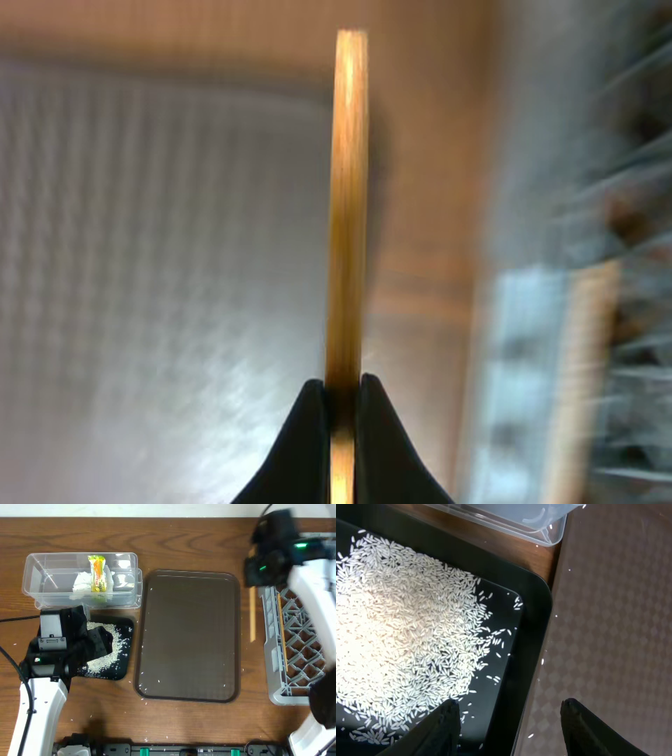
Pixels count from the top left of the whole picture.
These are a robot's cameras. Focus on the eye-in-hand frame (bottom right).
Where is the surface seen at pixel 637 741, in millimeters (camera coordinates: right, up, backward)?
(177, -149, -296)

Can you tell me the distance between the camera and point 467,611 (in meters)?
0.220

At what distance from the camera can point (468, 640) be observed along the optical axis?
21.9 centimetres

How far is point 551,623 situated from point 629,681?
140 millimetres

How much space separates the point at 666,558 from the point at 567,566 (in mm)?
174

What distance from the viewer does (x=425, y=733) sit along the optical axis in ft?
0.212

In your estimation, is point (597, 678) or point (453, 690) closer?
point (453, 690)

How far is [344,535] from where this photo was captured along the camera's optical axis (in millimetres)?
186

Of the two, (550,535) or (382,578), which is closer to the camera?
(382,578)

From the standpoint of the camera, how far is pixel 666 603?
318 millimetres

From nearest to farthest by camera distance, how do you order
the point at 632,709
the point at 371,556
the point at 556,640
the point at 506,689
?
the point at 371,556 < the point at 506,689 < the point at 556,640 < the point at 632,709

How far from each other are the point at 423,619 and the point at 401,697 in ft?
0.230

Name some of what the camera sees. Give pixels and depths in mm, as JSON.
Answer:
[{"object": "loose white rice", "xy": [387, 637], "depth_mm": 194}, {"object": "shallow black tray", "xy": [521, 687], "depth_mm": 210}]

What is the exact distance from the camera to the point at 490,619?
228mm

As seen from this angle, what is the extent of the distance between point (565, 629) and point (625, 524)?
6.60 inches

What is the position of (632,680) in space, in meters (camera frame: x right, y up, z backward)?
(0.169, -0.067, -0.293)

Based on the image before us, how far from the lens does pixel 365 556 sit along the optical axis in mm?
191

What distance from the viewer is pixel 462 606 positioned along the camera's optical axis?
0.218m
